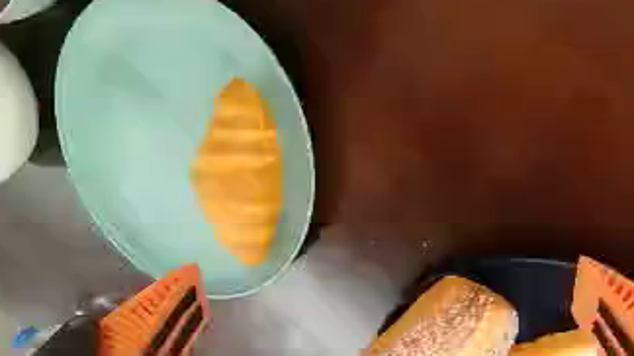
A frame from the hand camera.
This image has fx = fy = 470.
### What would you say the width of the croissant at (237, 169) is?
6.3 centimetres

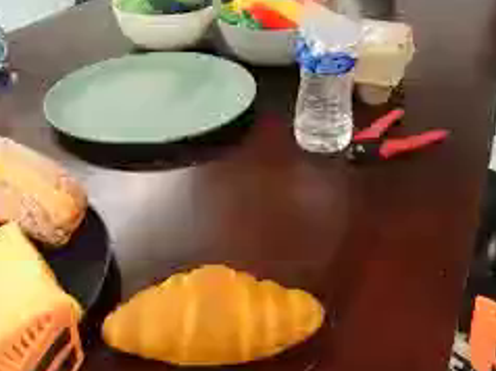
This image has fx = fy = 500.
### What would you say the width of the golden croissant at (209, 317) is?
6.3 centimetres

